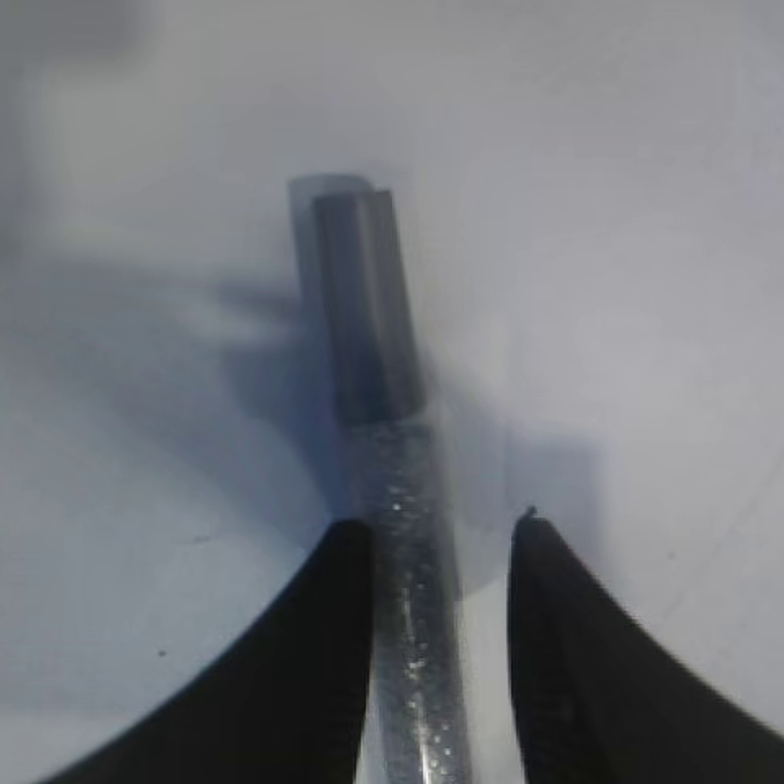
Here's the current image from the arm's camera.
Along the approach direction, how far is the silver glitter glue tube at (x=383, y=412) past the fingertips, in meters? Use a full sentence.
To be level with the silver glitter glue tube at (x=383, y=412), the gripper must still advance 0.009 meters.

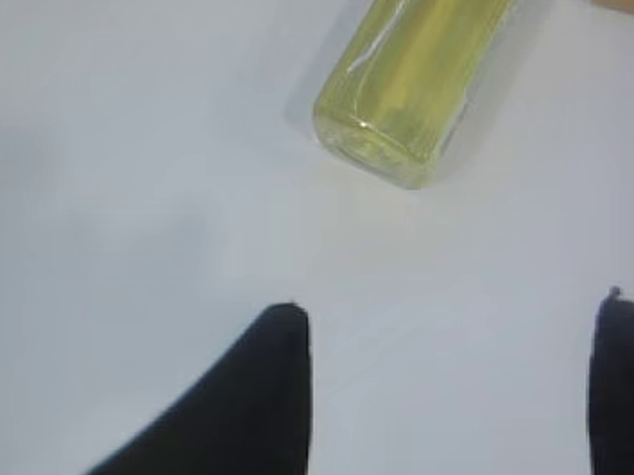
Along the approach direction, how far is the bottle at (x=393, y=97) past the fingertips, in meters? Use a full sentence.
To be level with the bottle at (x=393, y=97), the gripper must still advance 0.266 meters.

